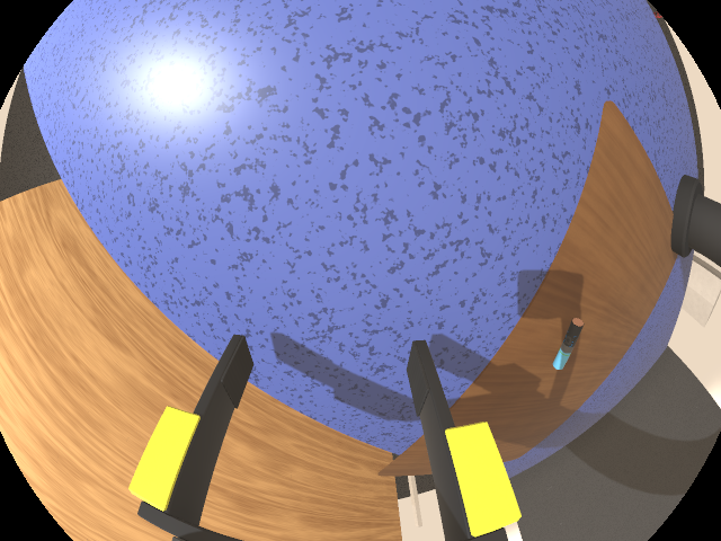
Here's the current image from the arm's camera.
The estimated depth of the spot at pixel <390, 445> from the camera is 18.4 centimetres.
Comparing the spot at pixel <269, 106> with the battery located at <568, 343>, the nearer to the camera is the spot at pixel <269, 106>.
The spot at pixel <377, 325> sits 11.9 centimetres from the camera.
